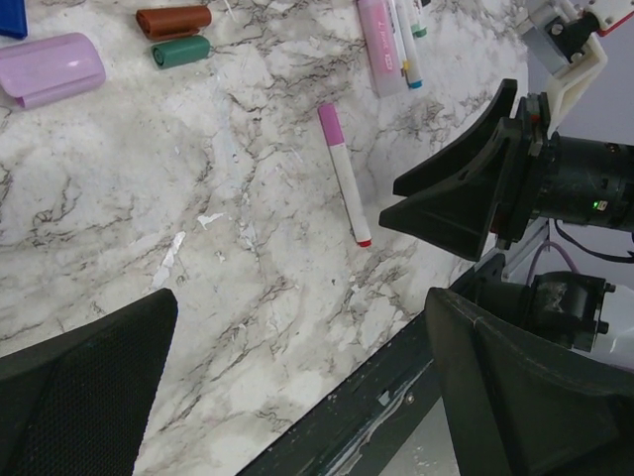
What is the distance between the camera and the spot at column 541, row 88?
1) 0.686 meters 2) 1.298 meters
1
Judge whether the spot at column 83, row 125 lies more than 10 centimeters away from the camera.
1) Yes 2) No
1
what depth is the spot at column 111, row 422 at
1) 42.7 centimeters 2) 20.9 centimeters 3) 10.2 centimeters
3
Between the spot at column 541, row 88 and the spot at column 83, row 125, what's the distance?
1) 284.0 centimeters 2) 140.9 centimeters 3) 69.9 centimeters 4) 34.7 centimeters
3
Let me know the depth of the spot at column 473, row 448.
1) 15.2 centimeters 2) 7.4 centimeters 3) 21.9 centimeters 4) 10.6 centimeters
4
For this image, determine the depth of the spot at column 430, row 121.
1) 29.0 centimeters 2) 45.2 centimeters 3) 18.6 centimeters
2
